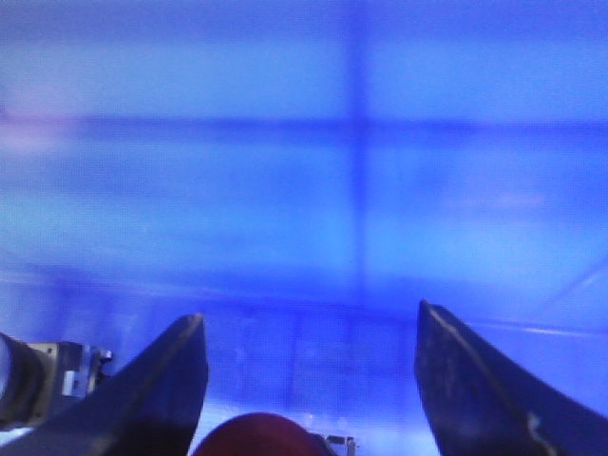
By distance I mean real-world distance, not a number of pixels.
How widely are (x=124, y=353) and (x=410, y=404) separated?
113 millimetres

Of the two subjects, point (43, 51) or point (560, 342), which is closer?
point (43, 51)

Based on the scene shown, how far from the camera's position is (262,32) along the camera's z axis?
0.209 feet

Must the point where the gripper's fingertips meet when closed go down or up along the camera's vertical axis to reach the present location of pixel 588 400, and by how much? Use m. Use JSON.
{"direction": "down", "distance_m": 0.030}

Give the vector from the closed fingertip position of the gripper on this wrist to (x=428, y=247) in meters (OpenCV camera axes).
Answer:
(0.030, -0.024, 0.001)

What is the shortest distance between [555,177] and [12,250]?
0.174m

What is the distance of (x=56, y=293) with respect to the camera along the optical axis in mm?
200

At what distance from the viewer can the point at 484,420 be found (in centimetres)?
7.8

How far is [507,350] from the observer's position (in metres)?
0.169

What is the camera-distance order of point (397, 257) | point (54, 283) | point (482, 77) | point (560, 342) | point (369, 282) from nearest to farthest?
point (482, 77), point (397, 257), point (369, 282), point (560, 342), point (54, 283)

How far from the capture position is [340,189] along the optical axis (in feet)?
0.320

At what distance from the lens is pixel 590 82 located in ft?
0.211

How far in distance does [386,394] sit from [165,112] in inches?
5.19

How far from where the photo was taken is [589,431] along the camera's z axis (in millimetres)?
65

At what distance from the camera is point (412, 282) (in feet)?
0.466

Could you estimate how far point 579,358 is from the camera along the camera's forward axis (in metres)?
0.166

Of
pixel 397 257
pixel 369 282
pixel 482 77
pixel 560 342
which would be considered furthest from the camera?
pixel 560 342

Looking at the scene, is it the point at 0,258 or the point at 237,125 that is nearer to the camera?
the point at 237,125

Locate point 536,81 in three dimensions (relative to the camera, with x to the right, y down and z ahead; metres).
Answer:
(0.032, -0.019, 0.065)

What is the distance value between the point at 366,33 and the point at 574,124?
0.120ft

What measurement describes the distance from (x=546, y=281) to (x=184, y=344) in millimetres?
98

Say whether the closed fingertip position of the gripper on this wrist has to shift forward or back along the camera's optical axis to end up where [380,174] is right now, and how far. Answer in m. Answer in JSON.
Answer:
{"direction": "back", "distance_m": 0.026}

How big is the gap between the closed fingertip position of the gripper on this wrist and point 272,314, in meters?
0.071

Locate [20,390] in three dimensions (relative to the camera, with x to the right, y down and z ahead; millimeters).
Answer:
(-103, 62, 168)

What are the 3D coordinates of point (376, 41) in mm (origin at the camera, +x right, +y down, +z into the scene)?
(9, -24, 63)

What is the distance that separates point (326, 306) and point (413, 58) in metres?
0.128
